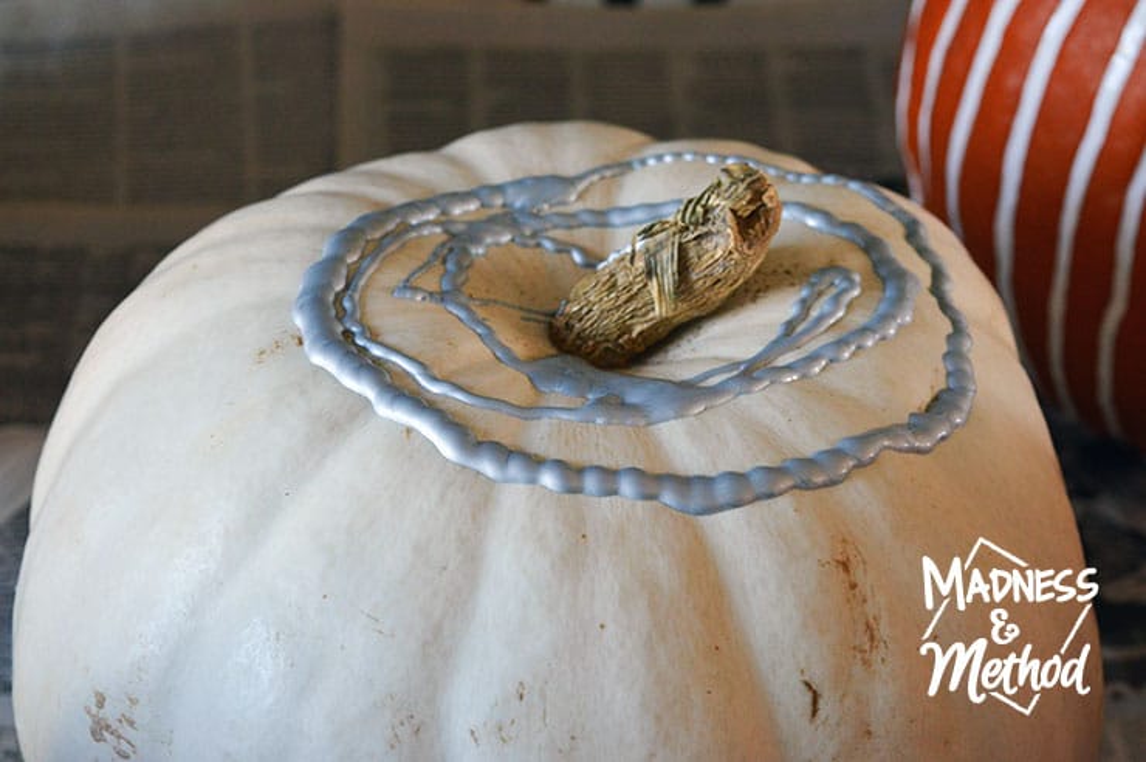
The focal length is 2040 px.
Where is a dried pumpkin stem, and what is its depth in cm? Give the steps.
Position in the image: (671, 271)
Edge pixels: (562, 350), (775, 189)
Span in pixels = sqrt((775 - 562)^2 + (350 - 189)^2) = 267 px
Real span: about 6.1 cm
Depth = focal length * real span / span in pixels = 2040 * 6.1 / 267 = 46.6 cm
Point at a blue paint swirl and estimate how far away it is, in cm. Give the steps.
Position in the image: (620, 389)
Edge pixels: (295, 305), (968, 366)
Span in pixels = sqrt((968 - 295)^2 + (366 - 305)^2) = 676 px
Real span: about 15.2 cm
Depth = focal length * real span / span in pixels = 2040 * 15.2 / 676 = 45.9 cm
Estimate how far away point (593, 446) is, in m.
0.43
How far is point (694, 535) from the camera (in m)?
0.42
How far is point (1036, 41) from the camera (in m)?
0.58
